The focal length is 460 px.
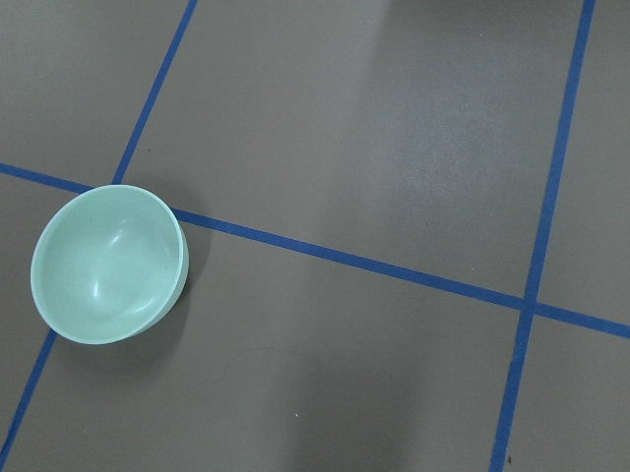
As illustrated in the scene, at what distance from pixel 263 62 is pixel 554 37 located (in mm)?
288

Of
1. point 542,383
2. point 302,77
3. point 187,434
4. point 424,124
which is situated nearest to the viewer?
point 542,383

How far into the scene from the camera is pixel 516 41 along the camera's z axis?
442mm

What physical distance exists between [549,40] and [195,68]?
0.36m

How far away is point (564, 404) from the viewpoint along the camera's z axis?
14.02 inches

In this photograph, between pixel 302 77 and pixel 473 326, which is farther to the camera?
pixel 302 77

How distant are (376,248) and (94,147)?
0.31 m

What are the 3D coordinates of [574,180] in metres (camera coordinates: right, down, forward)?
(0.229, -0.049, 0.400)

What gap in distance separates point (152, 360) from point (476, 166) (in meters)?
0.34

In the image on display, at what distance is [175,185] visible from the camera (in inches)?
17.86

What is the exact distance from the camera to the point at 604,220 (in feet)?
1.27

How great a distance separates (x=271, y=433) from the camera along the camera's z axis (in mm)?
381

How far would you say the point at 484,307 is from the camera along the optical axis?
383 mm

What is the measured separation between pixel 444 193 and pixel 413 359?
0.491 feet

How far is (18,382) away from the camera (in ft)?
1.39

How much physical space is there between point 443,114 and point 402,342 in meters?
0.22

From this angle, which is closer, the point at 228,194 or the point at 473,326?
the point at 473,326

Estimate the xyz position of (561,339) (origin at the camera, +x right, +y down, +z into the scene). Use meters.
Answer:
(0.201, 0.084, 0.369)

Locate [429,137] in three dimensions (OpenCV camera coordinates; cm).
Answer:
(10.9, -9.3, 42.9)

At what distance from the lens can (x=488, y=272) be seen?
390mm

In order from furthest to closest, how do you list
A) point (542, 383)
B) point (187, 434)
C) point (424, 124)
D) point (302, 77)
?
1. point (302, 77)
2. point (424, 124)
3. point (187, 434)
4. point (542, 383)

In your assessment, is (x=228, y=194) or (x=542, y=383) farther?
(x=228, y=194)

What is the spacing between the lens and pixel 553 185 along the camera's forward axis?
0.40 meters
